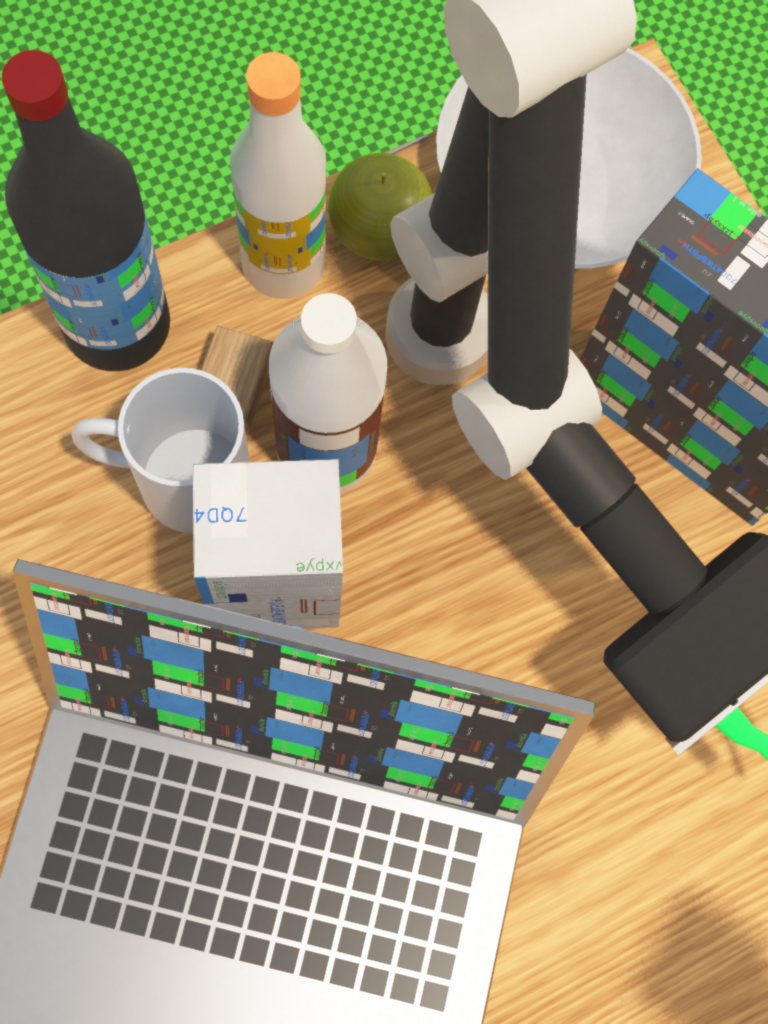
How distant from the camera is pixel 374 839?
0.880 m

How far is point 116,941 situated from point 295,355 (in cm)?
37.7

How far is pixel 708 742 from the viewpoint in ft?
3.018

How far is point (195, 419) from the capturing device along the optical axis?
939 mm

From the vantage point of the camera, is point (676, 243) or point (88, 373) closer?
point (676, 243)

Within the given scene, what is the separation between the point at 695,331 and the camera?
2.640 feet

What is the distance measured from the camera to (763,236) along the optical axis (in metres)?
0.774

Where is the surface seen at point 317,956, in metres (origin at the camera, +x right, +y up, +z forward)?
(-0.041, -0.274, 0.860)

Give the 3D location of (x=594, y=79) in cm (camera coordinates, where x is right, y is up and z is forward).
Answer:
(15.5, 31.8, 102.3)

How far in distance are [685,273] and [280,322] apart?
32.7 centimetres

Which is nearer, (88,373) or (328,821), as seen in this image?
(328,821)

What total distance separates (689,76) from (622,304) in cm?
104.3

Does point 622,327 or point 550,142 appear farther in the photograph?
point 622,327

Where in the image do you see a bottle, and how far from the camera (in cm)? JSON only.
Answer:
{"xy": [82, 224], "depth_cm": 78.2}

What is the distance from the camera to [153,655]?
30.84 inches

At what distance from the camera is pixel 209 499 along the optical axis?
0.785 meters

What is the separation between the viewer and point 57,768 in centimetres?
88.5

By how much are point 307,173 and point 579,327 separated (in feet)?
0.816
